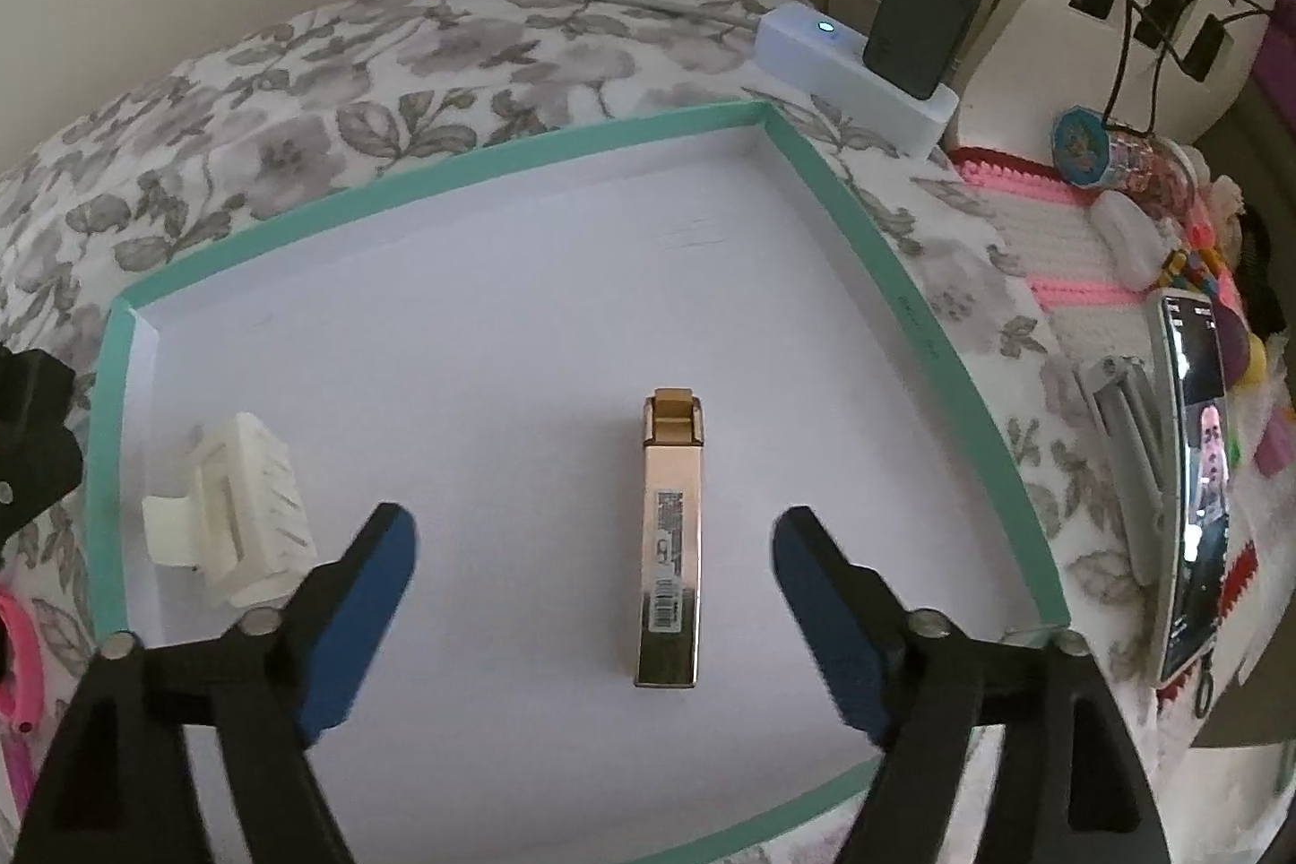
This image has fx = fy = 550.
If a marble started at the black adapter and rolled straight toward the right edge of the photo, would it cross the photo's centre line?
No.
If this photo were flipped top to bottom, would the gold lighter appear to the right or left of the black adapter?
Left.
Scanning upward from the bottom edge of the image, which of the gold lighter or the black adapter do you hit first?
The gold lighter.
